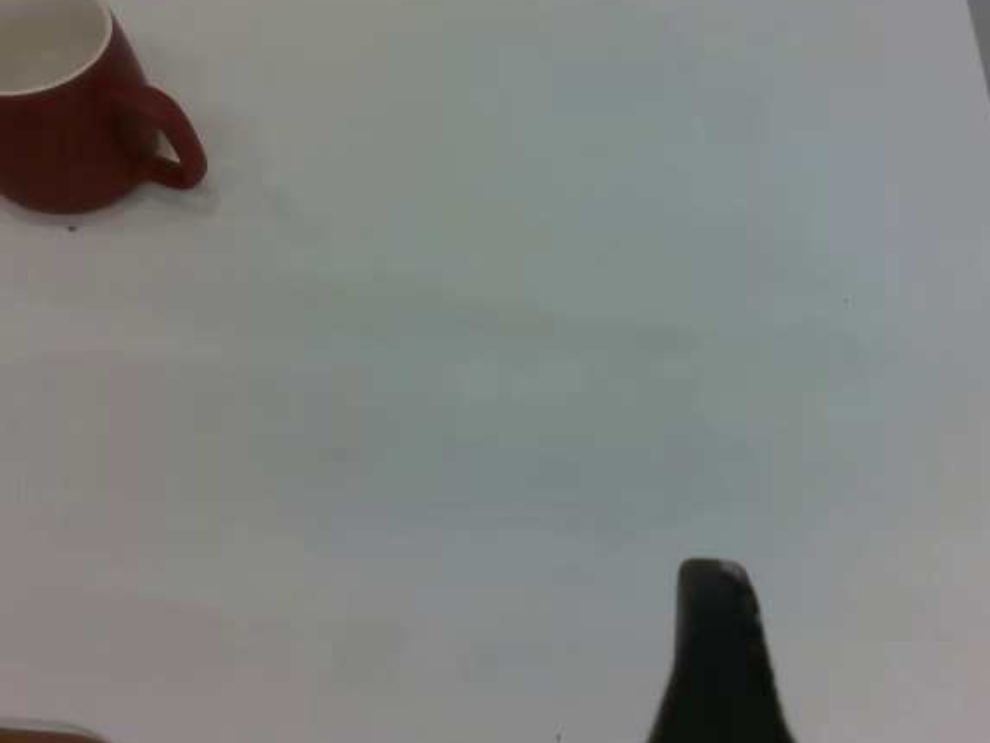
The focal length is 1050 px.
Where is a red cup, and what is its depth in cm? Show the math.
Position in the image: (71, 128)
Opposite edges: (103, 2), (103, 208)
Apparent size = 208 − 2 = 206 px
Actual size ≈ 10.5 cm
Depth = focal length × actual size ÷ apparent size = 1050 × 10.5 ÷ 206 = 53.5 cm
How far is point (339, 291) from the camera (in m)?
0.544
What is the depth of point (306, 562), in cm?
47.4
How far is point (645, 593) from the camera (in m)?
0.481
